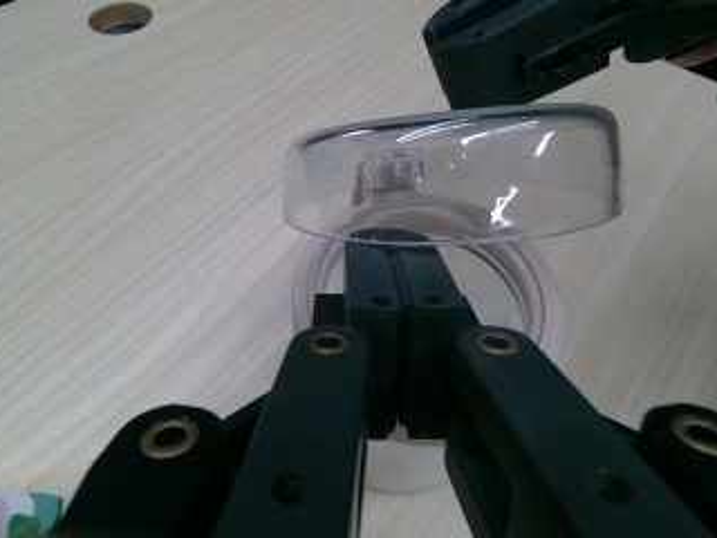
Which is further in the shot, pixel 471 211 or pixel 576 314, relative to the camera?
pixel 576 314

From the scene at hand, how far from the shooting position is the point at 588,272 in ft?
0.872

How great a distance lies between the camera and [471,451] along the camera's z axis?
7.2 cm

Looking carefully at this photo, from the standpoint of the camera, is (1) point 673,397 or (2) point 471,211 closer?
(2) point 471,211

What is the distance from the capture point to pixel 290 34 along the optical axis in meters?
0.383

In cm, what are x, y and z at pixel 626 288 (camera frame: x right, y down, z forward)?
(14.3, 1.0, 26.1)

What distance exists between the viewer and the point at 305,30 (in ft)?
1.270

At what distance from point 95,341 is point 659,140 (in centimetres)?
36.7

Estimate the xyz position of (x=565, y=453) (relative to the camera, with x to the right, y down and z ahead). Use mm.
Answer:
(22, 20, 53)

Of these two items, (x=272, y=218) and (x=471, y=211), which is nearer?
(x=471, y=211)

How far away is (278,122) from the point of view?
1.059ft

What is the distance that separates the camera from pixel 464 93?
4.89 inches

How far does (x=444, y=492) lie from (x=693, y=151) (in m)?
0.285

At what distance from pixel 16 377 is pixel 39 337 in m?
0.020

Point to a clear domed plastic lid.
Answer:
(451, 171)

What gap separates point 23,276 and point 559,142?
260 millimetres

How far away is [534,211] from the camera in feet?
0.330

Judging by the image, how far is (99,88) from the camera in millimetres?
334
